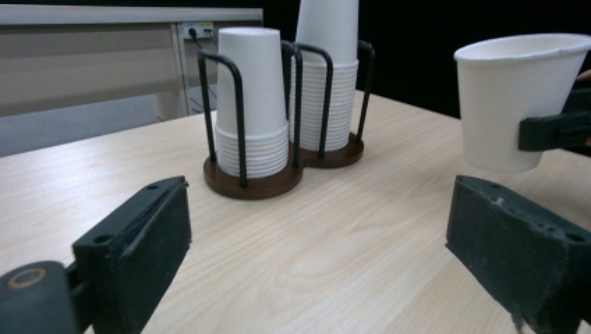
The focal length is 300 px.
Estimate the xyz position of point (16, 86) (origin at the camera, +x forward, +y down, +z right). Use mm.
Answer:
(1258, -337, -1171)

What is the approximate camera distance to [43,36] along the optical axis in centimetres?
124.4

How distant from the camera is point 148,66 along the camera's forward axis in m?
1.52

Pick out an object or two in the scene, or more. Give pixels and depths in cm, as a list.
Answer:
- cup holder (252, 185): 28.9 cm
- held cup (509, 98): 20.9 cm

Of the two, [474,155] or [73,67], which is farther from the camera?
[73,67]

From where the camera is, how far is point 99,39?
136.1 cm

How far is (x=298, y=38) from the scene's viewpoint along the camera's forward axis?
1.033 feet

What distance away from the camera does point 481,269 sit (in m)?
0.08

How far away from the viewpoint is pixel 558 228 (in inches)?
2.47

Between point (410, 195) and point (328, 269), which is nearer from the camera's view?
point (328, 269)

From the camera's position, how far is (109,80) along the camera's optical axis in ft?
4.76

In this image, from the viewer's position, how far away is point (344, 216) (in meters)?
0.27

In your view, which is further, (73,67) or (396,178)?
(73,67)

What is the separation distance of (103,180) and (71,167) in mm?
52

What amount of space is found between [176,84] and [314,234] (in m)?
1.61

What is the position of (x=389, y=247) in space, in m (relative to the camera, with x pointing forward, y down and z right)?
(0.241, 0.064, 0.075)

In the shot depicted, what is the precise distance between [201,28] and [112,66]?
47.1 cm

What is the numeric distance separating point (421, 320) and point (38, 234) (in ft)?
0.95
